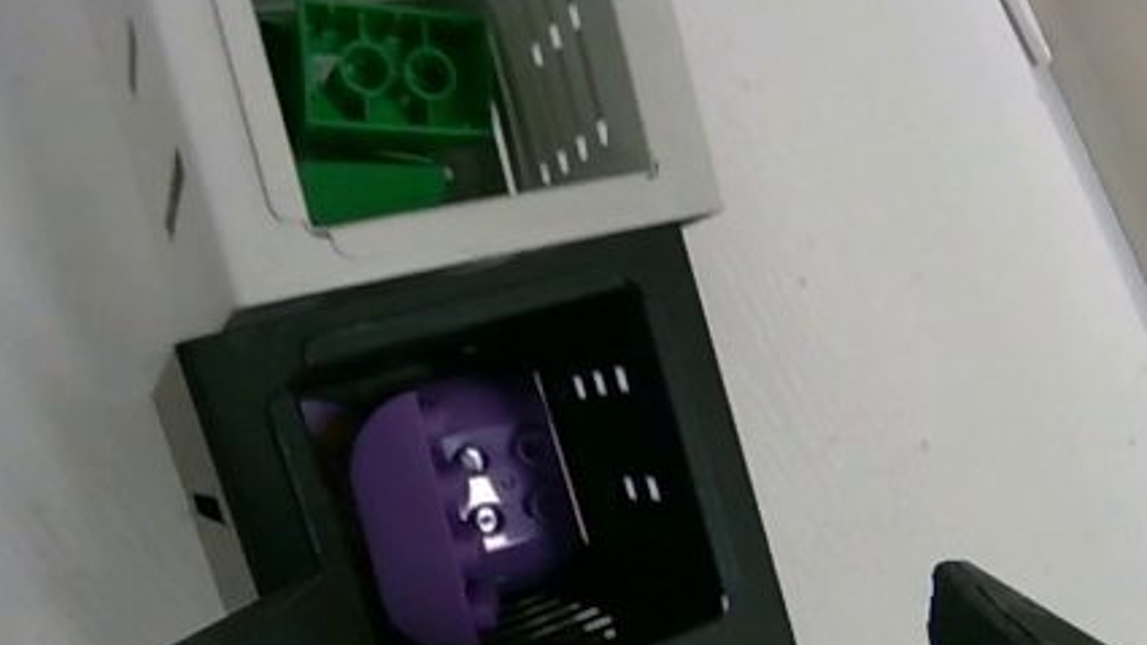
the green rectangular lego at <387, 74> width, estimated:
34mm.
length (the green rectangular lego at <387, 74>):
48mm.
